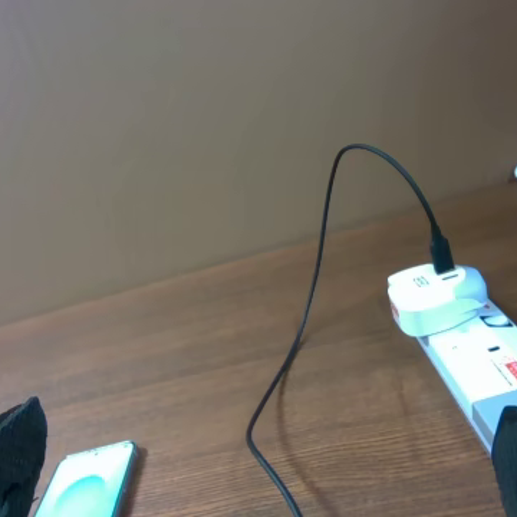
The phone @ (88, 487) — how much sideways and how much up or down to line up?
left by 0.135 m, down by 0.224 m
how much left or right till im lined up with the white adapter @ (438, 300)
right by 0.120 m
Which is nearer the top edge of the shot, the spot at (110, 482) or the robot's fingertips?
the robot's fingertips
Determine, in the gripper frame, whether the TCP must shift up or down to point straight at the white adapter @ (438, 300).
down
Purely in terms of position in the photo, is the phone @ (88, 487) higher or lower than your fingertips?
lower
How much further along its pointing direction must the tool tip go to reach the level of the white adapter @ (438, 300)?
0.221 m
